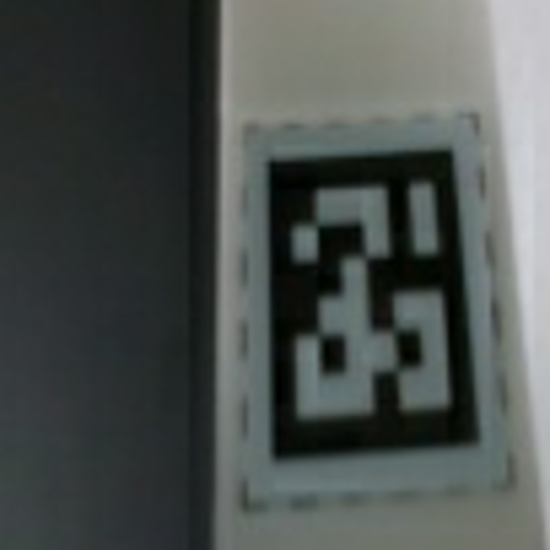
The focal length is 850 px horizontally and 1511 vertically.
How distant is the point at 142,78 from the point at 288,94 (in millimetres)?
114

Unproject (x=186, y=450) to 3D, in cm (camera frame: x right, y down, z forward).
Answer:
(-2.4, 2.7, 23.1)

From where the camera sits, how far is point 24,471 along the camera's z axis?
0.231 metres

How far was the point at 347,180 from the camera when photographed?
8.6 centimetres

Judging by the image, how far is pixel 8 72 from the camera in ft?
0.655

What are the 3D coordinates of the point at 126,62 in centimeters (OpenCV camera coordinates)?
(-3.4, -2.7, 19.9)

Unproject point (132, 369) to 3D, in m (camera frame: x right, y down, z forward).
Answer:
(-0.037, 0.014, 0.223)

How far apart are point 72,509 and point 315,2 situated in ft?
0.526

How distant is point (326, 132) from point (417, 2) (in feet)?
0.050

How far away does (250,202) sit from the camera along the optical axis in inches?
3.40

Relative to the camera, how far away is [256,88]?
0.092m

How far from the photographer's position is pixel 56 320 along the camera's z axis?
0.717ft

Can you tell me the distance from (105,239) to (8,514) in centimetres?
5.7

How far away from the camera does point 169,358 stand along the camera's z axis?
0.222 meters

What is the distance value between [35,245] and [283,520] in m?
0.148

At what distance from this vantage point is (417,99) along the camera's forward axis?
0.090 m

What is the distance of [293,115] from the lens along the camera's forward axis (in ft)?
0.297

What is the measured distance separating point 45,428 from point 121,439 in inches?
0.76
